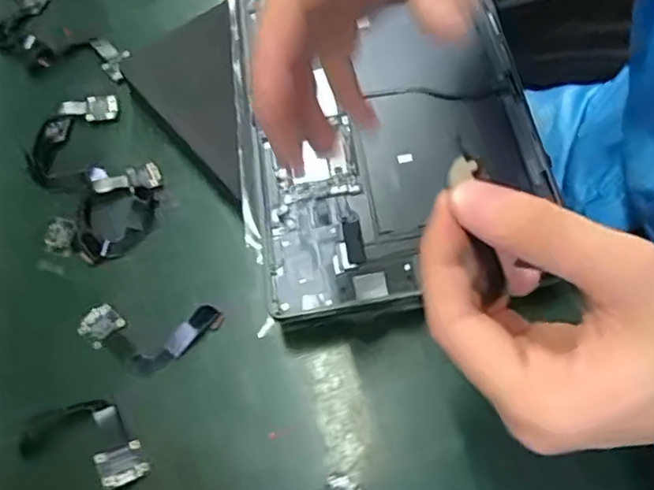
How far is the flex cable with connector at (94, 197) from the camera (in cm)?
36.5
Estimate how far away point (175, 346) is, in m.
0.326
